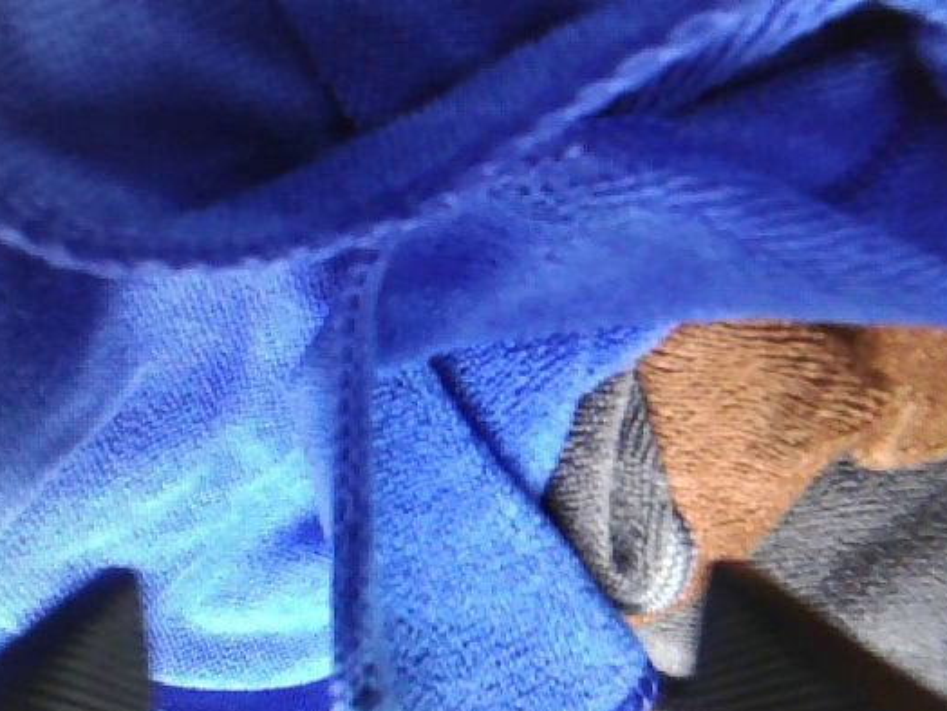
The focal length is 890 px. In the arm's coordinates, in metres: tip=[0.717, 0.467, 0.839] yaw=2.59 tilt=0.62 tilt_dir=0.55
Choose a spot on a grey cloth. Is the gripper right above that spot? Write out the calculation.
Grey cloth: pixel (622, 487)
Going straight down, the gripper lands at: (419, 629)
Gap right in the image: about 0.023 m
Gap up in the image: about -0.014 m (as if seen from straight overhead; perspective puts the point's pixel above the landing spot)
Image right, in the arm's axes = (cos(yaw), sin(yaw)) = (cos(2.59), sin(2.59)) = (-0.852, 0.524)
Image up, in the arm's axes = (-sin(yaw), cos(yaw)) = (-0.524, -0.852)
Move = gap right * image right + gap up * image up = 0.023 * (-0.852, 0.524) + (-0.014) * (-0.524, -0.852) = (-0.012, 0.024) m
Target = tip + move = (0.717, 0.467) + (-0.012, 0.024) = (0.705, 0.491) m
Length of the move = sqrt((-0.012)^2 + 0.024^2) = 0.027 m
Lined up (within 0.02 m)? 0.027 >= 0.02, so no
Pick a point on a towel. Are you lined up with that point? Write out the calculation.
Towel: pixel (206, 455)
Going straight down, the gripper lands at: (419, 629)
Gap right in the image: about -0.048 m
Gap up in the image: about -0.018 m (as if seen from straight overhead; perspective puts the point's pixel above the landing spot)
Image right, in the arm's axes = (cos(yaw), sin(yaw)) = (cos(2.59), sin(2.59)) = (-0.852, 0.524)
Image up, in the arm's axes = (-sin(yaw), cos(yaw)) = (-0.524, -0.852)
Move = gap right * image right + gap up * image up = -0.048 * (-0.852, 0.524) + (-0.018) * (-0.524, -0.852) = (0.050, -0.010) m
Target = tip + move = (0.717, 0.467) + (0.050, -0.010) = (0.767, 0.457) m
Length of the move = sqrt(0.050^2 + (-0.010)^2) = 0.051 m
Lined up (within 0.02 m)? 0.051 >= 0.02, so no
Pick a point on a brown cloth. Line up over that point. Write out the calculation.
Brown cloth: pixel (821, 407)
Going straight down, the gripper lands at: (419, 629)
Gap right in the image: about 0.045 m
Gap up in the image: about 0.013 m
Image right, in the arm's axes = (cos(yaw), sin(yaw)) = (cos(2.59), sin(2.59)) = (-0.852, 0.524)
Image up, in the arm's axes = (-sin(yaw), cos(yaw)) = (-0.524, -0.852)
Move = gap right * image right + gap up * image up = 0.045 * (-0.852, 0.524) + 0.013 * (-0.524, -0.852) = (-0.045, 0.013) m
Target = tip + move = (0.717, 0.467) + (-0.045, 0.013) = (0.672, 0.480) m
Length of the move = sqrt((-0.045)^2 + 0.013^2) = 0.047 m
Lined up before the move (within 0.02 m)? 0.047 >= 0.02, so no
